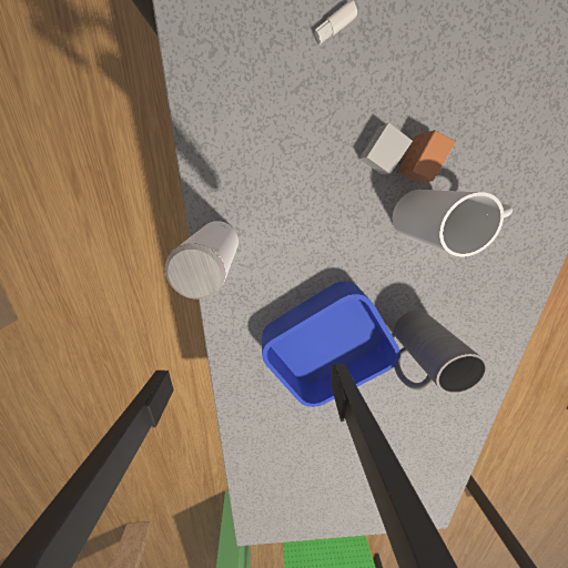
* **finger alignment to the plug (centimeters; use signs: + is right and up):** [+7.9, +27.0]
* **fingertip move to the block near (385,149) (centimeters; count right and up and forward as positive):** [+14.5, +15.2, +19.6]
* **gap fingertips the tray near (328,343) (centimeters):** 27.5
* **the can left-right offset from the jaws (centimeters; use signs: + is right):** -4.7
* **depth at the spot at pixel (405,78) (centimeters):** 28.0
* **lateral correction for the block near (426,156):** right
